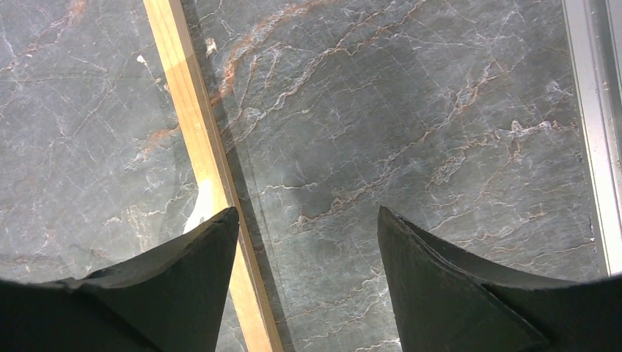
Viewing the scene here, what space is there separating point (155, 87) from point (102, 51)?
4.4 centimetres

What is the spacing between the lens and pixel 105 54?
202 millimetres

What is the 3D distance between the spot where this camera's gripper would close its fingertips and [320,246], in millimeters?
48

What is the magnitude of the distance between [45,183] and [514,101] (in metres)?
0.302

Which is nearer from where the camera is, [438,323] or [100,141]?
[438,323]

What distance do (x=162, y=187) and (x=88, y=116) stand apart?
0.230 feet

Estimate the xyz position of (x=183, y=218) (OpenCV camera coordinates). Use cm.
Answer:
(-8.1, 2.7, 20.5)

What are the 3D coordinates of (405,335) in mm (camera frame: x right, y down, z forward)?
(33, 54, 107)

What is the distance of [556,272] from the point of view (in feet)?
0.548

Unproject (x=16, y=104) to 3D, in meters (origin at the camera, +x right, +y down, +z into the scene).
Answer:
(-0.205, -0.051, 0.219)

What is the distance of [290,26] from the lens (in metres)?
0.179

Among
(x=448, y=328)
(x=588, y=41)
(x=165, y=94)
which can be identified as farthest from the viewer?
(x=165, y=94)

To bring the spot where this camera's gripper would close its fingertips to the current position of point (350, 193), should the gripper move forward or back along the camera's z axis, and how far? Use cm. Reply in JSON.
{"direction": "forward", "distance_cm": 3.3}

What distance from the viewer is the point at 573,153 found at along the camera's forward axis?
0.523 ft

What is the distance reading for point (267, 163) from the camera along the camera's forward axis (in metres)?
0.190

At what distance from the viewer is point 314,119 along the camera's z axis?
0.182 metres

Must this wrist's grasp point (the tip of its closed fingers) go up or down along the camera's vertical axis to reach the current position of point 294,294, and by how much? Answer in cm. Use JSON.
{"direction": "down", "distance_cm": 5.6}

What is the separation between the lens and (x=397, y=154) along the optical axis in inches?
6.91

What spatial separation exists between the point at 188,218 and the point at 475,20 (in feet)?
0.657

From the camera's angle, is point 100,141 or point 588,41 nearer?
point 588,41

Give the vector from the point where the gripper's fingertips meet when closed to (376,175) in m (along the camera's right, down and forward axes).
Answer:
(0.039, -0.018, 0.030)

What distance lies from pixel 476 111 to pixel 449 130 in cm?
1.6

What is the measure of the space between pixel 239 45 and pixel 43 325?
0.171m

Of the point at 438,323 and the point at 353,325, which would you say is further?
the point at 353,325

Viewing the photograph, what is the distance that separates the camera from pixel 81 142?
0.698ft

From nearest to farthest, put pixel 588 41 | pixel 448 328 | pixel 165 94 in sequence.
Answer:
1. pixel 448 328
2. pixel 588 41
3. pixel 165 94

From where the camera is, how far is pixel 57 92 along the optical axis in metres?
0.212
